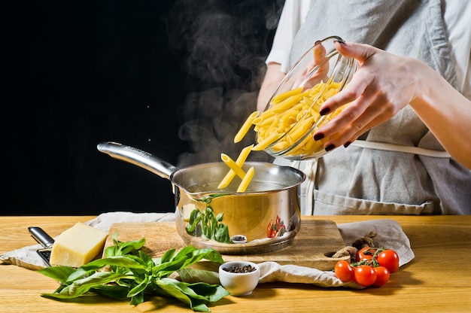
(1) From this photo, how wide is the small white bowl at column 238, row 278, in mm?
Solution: 49
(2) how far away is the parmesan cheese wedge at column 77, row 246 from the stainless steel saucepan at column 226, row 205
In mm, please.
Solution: 214
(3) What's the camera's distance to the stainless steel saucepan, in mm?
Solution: 1179
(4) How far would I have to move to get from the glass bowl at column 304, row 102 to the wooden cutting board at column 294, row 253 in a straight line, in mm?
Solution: 206
